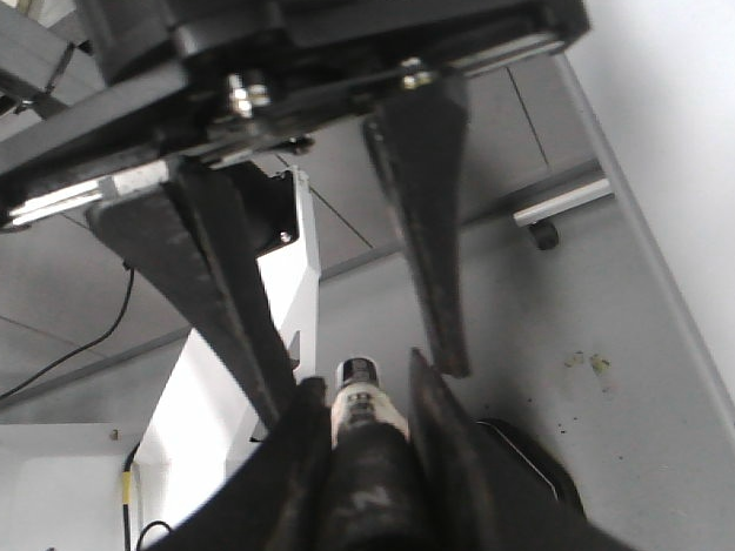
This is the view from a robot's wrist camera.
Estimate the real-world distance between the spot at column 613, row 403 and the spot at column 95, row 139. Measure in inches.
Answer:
41.6 inches.
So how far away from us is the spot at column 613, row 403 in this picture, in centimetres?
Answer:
103.3 centimetres.
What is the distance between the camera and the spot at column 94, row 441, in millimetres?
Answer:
588 millimetres.
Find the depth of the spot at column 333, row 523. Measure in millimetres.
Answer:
68 millimetres.
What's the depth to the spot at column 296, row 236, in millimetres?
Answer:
497 millimetres.
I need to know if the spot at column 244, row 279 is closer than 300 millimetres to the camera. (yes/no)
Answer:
Yes.
